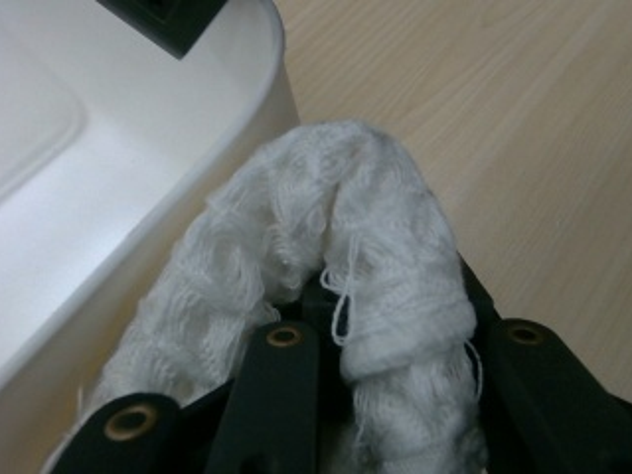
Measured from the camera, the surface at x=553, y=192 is 218 millimetres away.
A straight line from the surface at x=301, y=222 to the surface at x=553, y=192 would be 186 millimetres long.
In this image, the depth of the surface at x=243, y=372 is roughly 66 millimetres.
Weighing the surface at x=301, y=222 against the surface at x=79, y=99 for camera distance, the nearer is the surface at x=301, y=222.
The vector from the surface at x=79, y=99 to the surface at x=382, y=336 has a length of 293 millimetres.
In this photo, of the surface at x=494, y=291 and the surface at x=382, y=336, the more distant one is the surface at x=494, y=291.
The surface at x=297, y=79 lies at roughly 288 millimetres from the camera.
